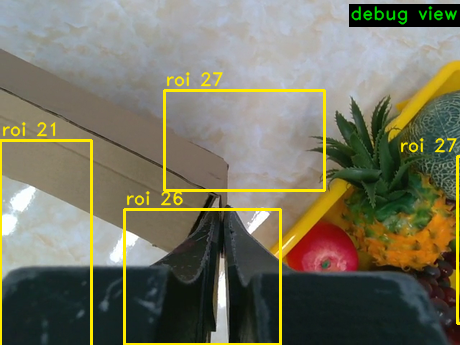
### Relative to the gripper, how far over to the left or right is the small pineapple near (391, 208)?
Right by 15.6 centimeters.

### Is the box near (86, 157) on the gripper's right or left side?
Left.

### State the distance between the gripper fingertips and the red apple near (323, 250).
~18.4 centimeters.

